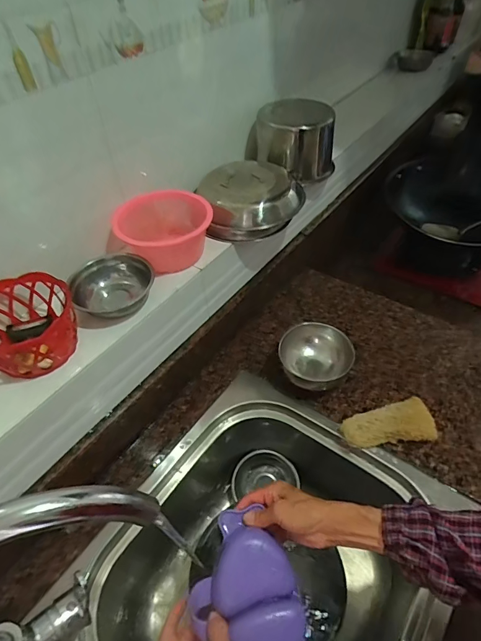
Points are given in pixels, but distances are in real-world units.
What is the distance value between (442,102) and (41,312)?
1.322 meters

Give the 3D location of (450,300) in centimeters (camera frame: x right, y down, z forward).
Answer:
(52.6, -5.0, 98.6)

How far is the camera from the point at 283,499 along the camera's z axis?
465 mm

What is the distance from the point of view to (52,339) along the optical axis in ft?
1.645

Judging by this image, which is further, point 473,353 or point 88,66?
point 473,353

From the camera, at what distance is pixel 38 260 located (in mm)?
600

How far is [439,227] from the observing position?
1.045m

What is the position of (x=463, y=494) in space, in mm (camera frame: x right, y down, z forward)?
(317, 247, 562)

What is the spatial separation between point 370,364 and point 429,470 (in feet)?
0.660

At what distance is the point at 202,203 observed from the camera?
0.632m

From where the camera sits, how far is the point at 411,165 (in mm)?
1036

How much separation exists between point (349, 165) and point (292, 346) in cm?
70.6

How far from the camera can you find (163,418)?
67.5 cm

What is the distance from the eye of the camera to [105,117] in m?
0.536

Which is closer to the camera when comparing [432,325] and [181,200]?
[181,200]

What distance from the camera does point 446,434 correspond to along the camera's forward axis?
2.038 ft

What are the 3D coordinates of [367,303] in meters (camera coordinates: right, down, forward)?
(0.265, -0.035, 0.821)

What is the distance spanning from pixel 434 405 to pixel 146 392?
0.471m

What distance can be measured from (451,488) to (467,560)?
233mm

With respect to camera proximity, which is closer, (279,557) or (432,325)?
(279,557)

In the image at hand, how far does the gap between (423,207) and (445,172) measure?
0.329 ft

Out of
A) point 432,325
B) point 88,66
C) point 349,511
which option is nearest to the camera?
point 349,511

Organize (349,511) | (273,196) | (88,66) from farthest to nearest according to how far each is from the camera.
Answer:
(273,196)
(88,66)
(349,511)
